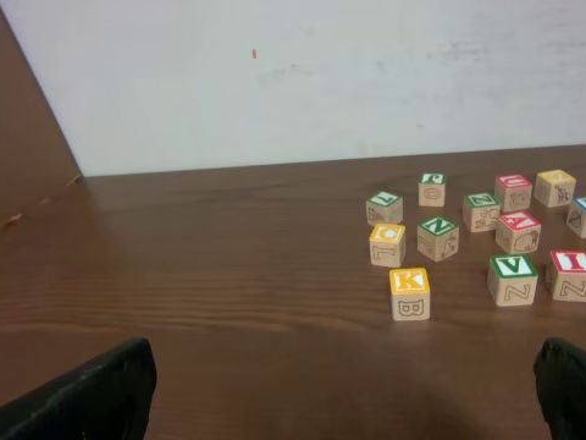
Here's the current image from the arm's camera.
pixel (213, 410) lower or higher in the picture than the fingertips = lower
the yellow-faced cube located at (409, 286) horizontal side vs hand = right
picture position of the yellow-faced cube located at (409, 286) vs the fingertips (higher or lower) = higher
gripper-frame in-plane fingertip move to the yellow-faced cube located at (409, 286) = right by 5cm, down by 11cm
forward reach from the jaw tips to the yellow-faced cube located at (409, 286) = 19cm
